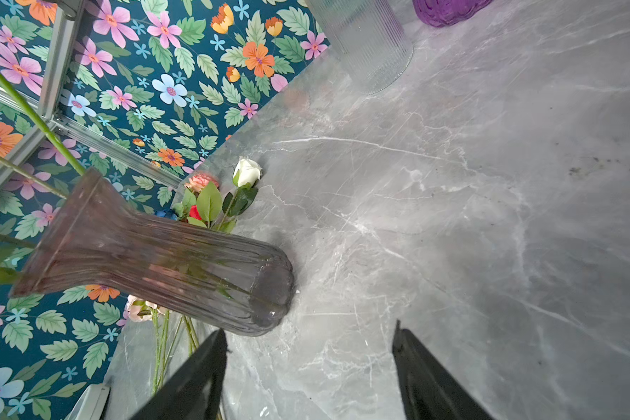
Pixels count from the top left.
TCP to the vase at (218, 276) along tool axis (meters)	0.118
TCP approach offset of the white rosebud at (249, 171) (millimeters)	360
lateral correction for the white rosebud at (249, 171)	left
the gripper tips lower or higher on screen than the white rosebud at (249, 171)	lower
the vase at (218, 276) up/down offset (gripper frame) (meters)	down: 0.076
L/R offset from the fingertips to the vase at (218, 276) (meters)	left: 0.086
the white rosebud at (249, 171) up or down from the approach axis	down
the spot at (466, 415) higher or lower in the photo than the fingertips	lower
